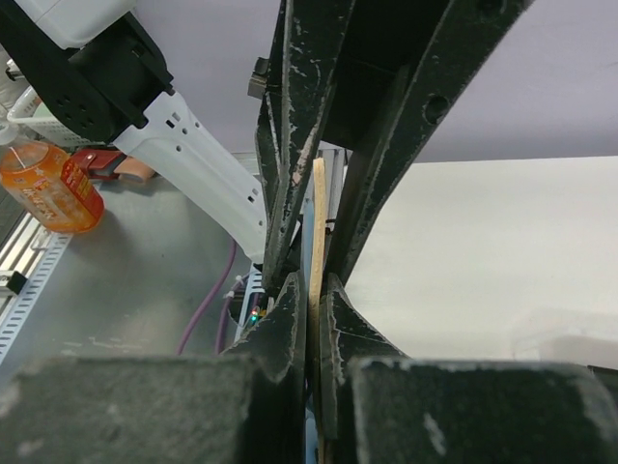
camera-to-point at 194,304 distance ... 61 cm
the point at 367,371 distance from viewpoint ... 3 cm
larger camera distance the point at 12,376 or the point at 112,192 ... The point at 112,192
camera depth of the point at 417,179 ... 69 cm
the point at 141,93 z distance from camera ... 36 cm
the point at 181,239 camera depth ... 69 cm
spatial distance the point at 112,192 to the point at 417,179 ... 56 cm
